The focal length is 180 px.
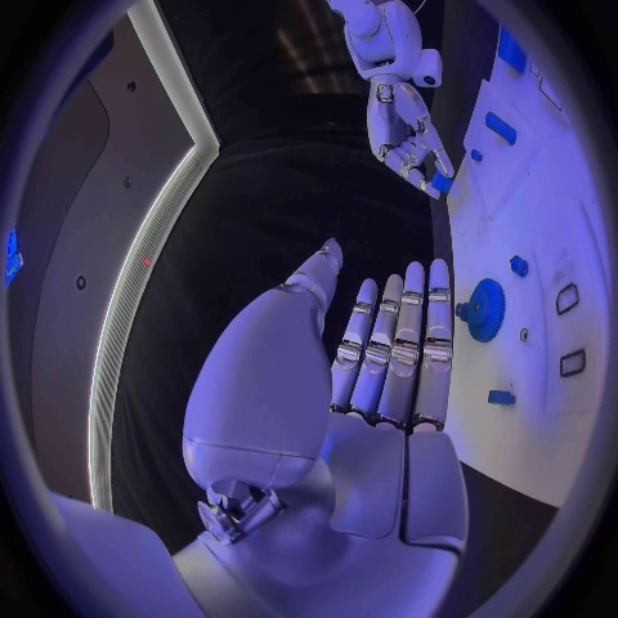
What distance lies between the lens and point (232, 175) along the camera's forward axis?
1.089m

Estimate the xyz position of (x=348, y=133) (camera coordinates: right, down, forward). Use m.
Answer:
(0.257, -1.014, 0.990)

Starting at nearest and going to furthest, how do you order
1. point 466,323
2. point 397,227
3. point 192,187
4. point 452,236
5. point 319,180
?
point 466,323
point 452,236
point 397,227
point 319,180
point 192,187

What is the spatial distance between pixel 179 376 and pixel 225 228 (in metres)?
0.692

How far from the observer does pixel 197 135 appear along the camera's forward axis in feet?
3.547

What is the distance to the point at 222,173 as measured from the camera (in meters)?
1.145

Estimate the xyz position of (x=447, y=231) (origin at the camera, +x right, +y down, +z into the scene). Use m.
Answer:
(0.263, -0.123, 0.266)

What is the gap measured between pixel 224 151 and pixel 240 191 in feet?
2.565

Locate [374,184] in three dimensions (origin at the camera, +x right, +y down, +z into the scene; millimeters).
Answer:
(320, -522, 786)

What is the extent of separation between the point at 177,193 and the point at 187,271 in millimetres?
681

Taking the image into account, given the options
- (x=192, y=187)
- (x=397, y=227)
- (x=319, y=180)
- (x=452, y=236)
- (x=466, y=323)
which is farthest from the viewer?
(x=192, y=187)

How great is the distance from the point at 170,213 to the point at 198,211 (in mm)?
284

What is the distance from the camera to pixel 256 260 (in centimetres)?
77.7

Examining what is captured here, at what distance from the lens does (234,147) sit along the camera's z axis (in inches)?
50.00

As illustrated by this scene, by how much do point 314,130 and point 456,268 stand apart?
1363mm

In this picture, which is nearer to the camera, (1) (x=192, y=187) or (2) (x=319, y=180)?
(2) (x=319, y=180)

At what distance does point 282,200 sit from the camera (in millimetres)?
871

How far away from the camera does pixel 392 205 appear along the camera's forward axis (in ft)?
2.389

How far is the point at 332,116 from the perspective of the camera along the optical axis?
1.014 meters

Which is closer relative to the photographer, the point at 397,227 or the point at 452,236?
the point at 452,236

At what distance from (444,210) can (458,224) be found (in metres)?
0.069

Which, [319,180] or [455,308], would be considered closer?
[455,308]

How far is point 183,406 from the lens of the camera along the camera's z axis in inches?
25.16
